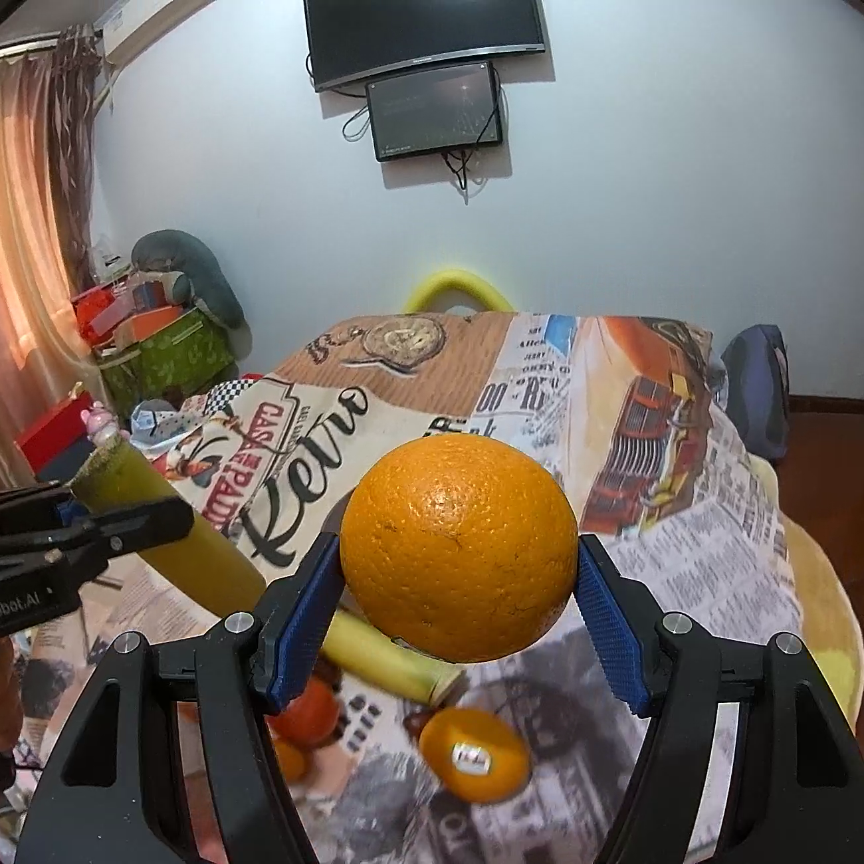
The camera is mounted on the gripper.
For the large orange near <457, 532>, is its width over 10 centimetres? no
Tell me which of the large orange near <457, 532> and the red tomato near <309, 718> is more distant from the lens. red tomato
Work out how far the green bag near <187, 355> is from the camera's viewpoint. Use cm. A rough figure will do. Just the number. 131
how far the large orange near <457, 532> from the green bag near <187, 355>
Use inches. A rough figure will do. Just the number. 64
